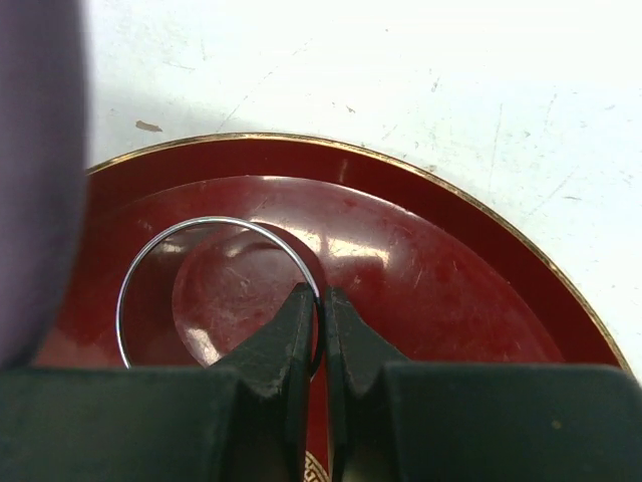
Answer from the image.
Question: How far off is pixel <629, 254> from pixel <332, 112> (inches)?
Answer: 5.4 inches

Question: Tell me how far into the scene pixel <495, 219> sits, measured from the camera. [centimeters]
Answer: 15.5 centimeters

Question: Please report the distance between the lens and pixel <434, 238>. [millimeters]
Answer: 179 millimeters

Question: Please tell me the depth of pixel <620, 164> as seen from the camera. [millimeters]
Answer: 180 millimeters

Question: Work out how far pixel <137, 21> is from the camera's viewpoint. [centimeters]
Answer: 19.9 centimeters

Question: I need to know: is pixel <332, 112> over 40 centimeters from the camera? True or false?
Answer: False

